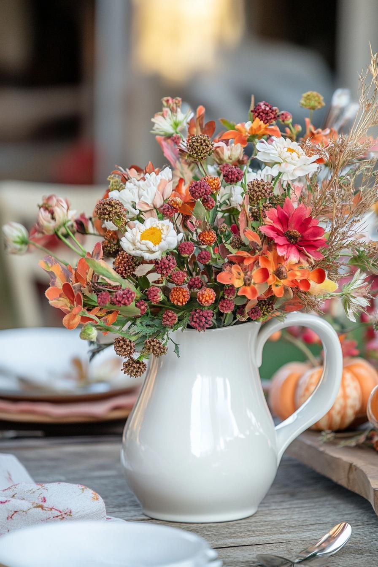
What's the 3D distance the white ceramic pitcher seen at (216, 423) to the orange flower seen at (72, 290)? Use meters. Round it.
Between the white ceramic pitcher seen at (216, 423) and the orange flower seen at (72, 290), the distance is 0.20m.
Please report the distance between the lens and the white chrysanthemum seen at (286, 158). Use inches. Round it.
The distance from the camera to the white chrysanthemum seen at (286, 158) is 36in.
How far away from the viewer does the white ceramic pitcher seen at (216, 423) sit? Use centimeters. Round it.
From the lens, the white ceramic pitcher seen at (216, 423) is about 97cm away.
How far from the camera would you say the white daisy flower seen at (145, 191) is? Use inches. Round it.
In camera coordinates, the white daisy flower seen at (145, 191) has a depth of 36in.
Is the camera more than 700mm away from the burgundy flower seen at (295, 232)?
yes
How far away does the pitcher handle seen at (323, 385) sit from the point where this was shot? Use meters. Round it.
Along the camera's viewing axis, the pitcher handle seen at (323, 385) is 1.04m out.
